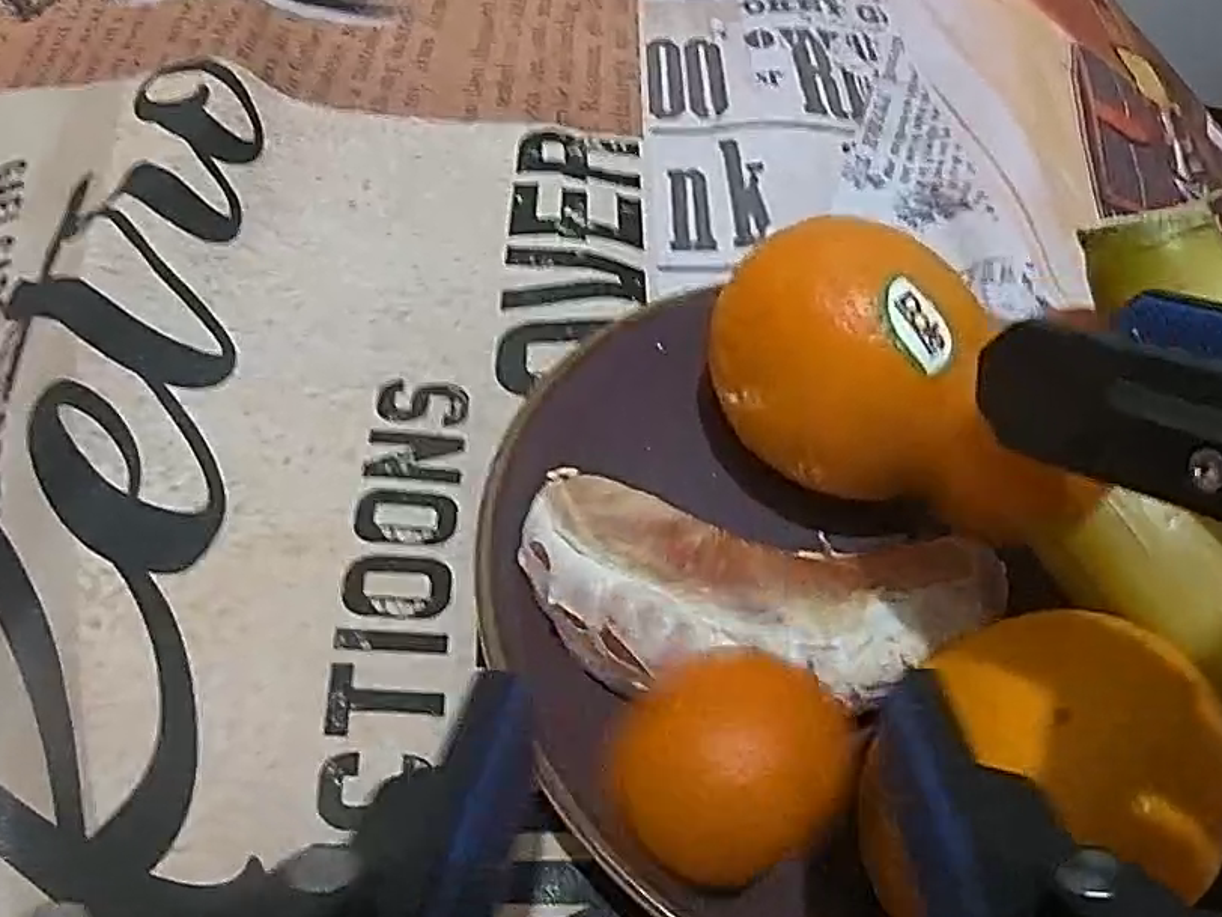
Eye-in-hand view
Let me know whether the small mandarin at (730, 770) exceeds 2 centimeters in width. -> yes
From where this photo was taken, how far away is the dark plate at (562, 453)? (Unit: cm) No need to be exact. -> 19 centimeters
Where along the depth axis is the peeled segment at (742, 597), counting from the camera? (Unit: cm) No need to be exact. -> 16 centimeters
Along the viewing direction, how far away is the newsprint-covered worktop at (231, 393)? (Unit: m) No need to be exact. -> 0.21 meters
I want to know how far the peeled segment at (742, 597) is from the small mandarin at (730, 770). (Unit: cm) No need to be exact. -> 4 centimeters
